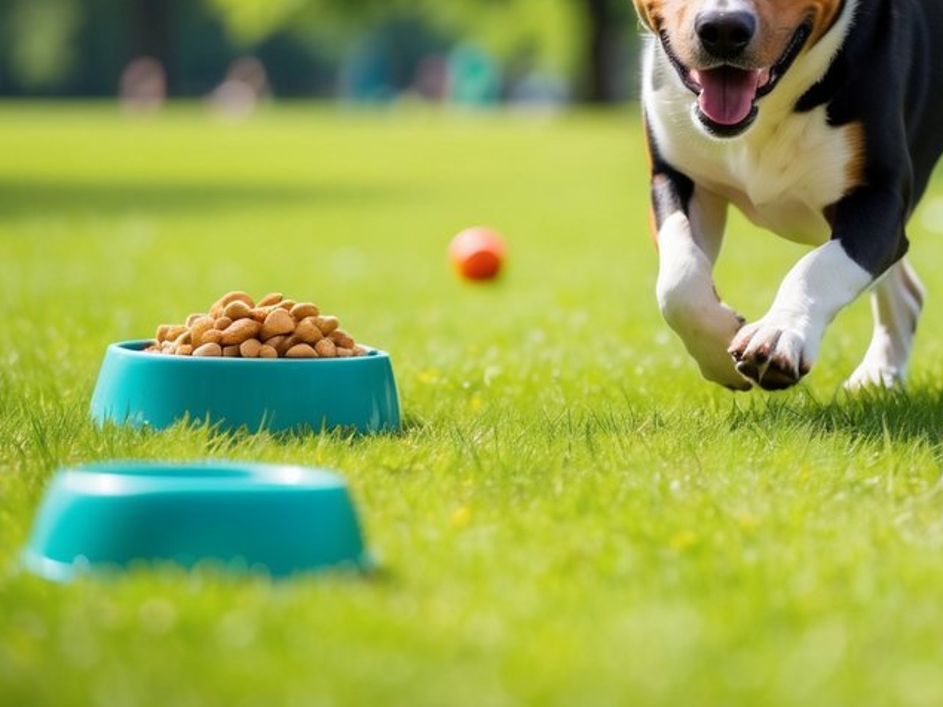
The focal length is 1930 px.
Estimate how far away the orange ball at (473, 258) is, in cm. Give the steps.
Edge pixels: (448, 254), (506, 254)
Real size ≈ 27.4 cm
Apparent size = 506 - 448 = 58 px
Distance = focal length * real size / apparent size = 1930 * 27.4 / 58 = 911.8 cm
